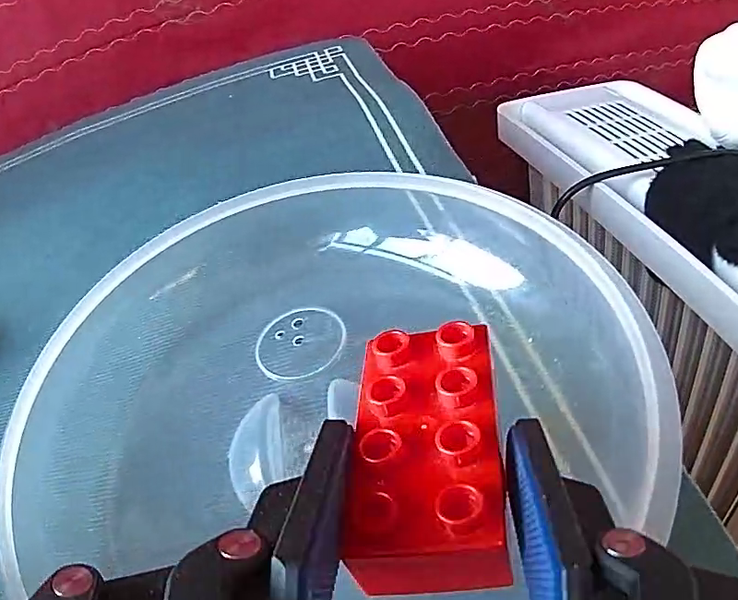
### Compute the depth of the white heater at pixel 716,307 in camera coordinates. Say it as you would aloud.
three hundred fifty-seven millimetres

### Compute the depth of the red eight-stud brick at pixel 424,453 in camera coordinates. Say it as you would aloud.
one hundred twelve millimetres

### Compute the depth of the spot at pixel 85,416 in camera coordinates. Say it as you would aloud.
two hundred two millimetres

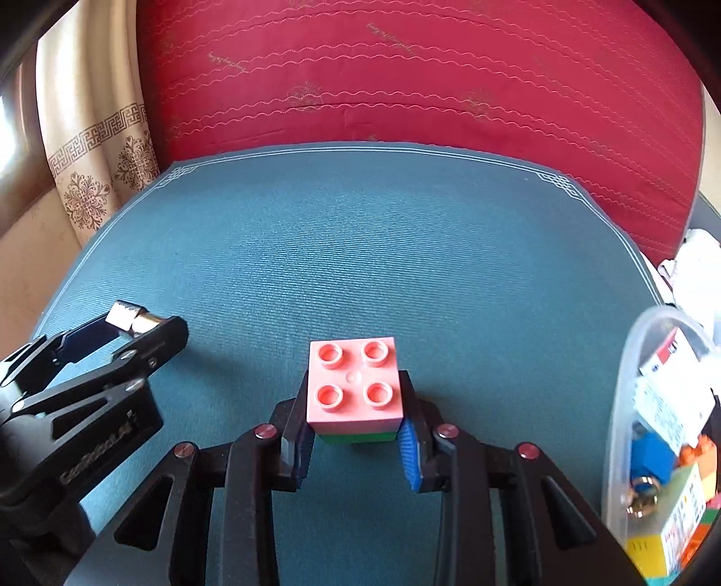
### Compute the depth of the pink toy brick at pixel 354,383 in camera coordinates. Say it as you would aloud.
eighty-nine millimetres

### Compute the depth of the mat at pixel 361,253 in camera coordinates. Say it as you would aloud.
two hundred six millimetres

### Compute the depth of the green brick at pixel 361,437 in camera coordinates. Say it as you would aloud.
ninety-four millimetres

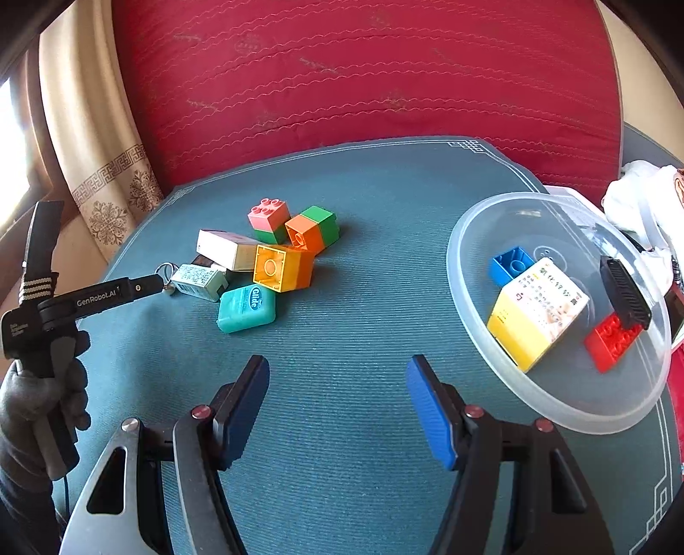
### Compute the depth of the blue brick at pixel 511,265 in camera coordinates. Say it as you would aloud.
one hundred sixty-six millimetres

### Compute the depth of the yellow box at pixel 534,316 in camera coordinates. Say it as you would aloud.
one hundred thirteen millimetres

### Compute the depth of the spot at pixel 430,254 in camera coordinates. Say it as you would aloud.
two hundred twenty-seven millimetres

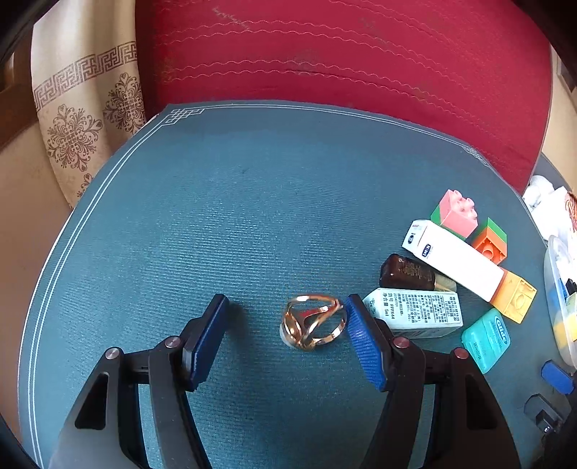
### Compute the depth of the spot at pixel 277,123 in camera coordinates. Say it as you would aloud.
two hundred ninety-six millimetres

### Compute the depth of the pale printed box at pixel 418,312 in camera coordinates. Say it as you would aloud.
one hundred four millimetres

### Compute the depth of the red cushion at pixel 343,61 in camera coordinates. Say it as you would aloud.
three hundred fifty-eight millimetres

